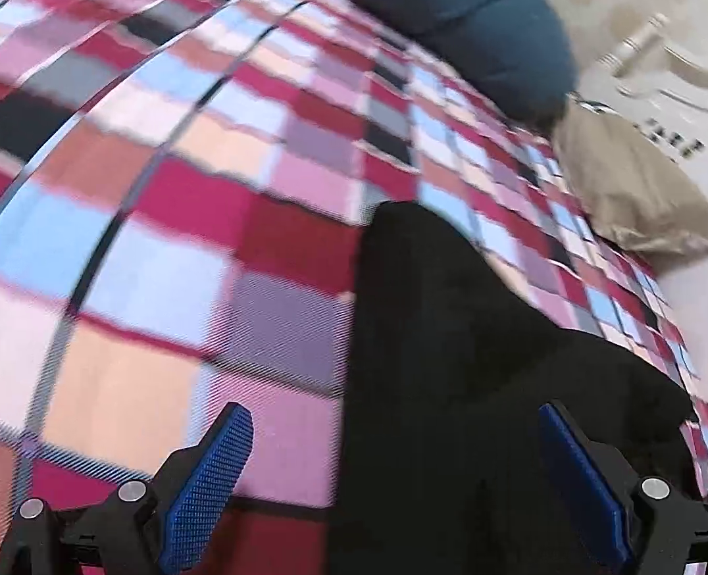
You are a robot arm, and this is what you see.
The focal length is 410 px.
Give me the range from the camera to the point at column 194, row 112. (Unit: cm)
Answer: 26.2 cm from the camera.
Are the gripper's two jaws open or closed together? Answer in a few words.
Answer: Open, spread apart
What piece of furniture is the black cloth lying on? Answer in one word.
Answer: Bed
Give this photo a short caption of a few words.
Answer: Black cloth on a checked bed cover
